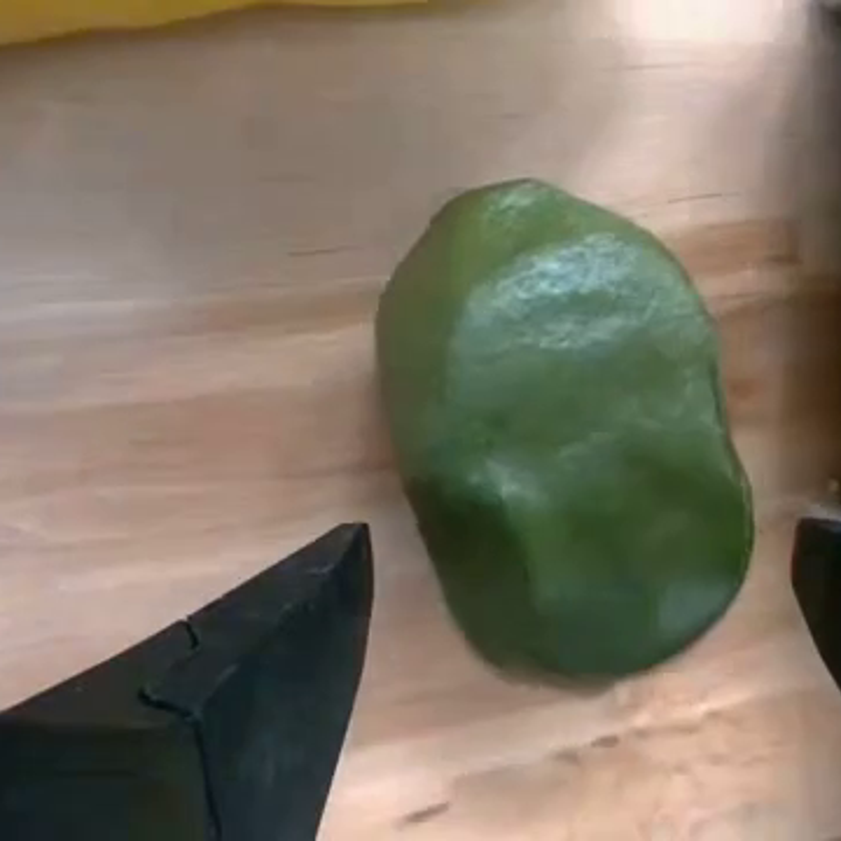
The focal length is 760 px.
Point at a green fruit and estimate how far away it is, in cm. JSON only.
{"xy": [578, 491], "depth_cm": 9.6}
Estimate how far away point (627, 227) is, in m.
0.101
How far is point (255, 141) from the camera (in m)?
0.115
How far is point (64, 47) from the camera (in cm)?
10.5
